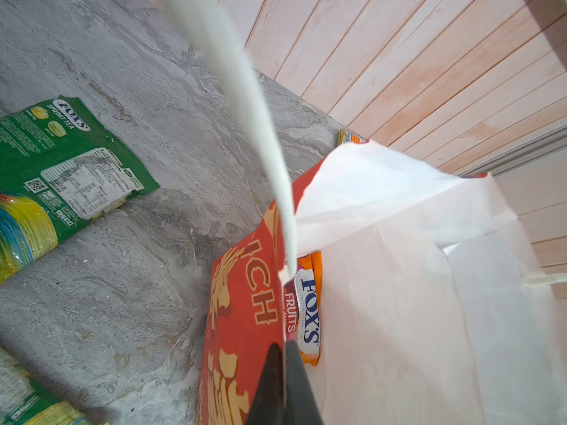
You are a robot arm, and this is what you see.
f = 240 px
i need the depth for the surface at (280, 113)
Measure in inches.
19.3 inches.
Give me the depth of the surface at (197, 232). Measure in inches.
Roughly 12.5 inches.
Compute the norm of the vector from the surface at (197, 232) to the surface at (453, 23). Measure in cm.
Looks like 53.5 centimetres.
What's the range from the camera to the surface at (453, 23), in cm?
It's roughly 42.0 centimetres from the lens.
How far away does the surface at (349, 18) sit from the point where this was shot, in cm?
I'd estimate 42.1 centimetres.
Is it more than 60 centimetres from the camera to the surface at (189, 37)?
No
